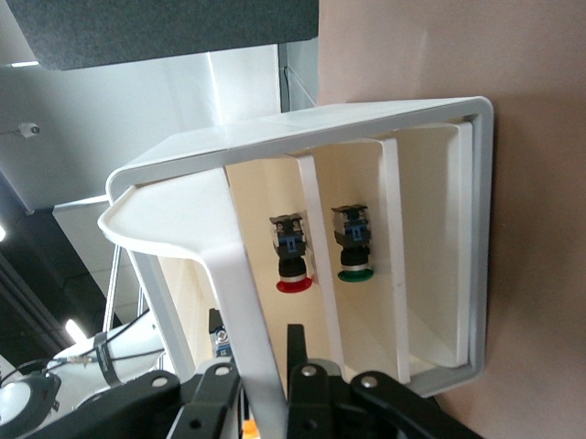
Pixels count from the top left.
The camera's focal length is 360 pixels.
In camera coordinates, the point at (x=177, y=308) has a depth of 290 mm.
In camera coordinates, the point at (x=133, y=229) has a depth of 140 mm.
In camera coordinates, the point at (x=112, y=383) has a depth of 568 mm.
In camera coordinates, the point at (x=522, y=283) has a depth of 294 mm.
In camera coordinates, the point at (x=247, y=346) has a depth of 118 mm.
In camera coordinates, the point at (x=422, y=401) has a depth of 101 mm.
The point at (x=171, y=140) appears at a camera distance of 413 mm.
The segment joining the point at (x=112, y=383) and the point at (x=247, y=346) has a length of 574 mm.
